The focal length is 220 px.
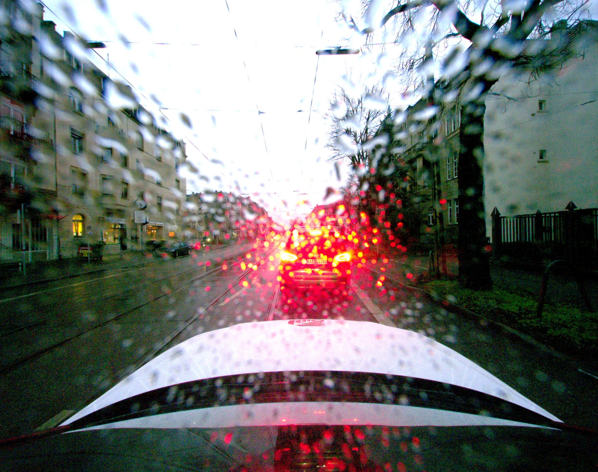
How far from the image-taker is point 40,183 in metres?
15.7

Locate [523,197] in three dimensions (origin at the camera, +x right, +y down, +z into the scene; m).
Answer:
(17.01, -2.85, 17.25)

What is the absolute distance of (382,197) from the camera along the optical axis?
19100 millimetres

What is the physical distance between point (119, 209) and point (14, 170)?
7270mm

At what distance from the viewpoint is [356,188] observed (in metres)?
14.7

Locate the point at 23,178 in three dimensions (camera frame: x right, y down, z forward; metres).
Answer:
(-19.30, -3.83, 15.44)

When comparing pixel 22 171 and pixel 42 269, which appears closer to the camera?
pixel 42 269

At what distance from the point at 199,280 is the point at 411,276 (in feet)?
25.1

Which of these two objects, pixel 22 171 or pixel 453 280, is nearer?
pixel 453 280

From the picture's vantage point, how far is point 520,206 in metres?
17.3

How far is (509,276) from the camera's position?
703 cm

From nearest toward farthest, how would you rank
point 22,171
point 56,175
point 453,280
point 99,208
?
point 453,280
point 22,171
point 56,175
point 99,208

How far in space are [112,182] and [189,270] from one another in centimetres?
1747

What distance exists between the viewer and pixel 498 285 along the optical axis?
5.64 meters

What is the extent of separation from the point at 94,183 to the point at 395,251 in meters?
27.0

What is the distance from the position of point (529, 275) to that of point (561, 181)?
645 inches

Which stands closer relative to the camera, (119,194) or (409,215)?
(409,215)

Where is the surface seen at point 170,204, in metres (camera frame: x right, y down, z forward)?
(-19.58, -4.39, 32.97)

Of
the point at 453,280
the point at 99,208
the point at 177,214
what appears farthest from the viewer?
the point at 177,214

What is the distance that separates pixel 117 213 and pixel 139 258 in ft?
24.7

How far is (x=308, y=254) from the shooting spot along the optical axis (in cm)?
531

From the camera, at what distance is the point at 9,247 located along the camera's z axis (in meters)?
13.9

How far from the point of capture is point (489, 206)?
674 inches
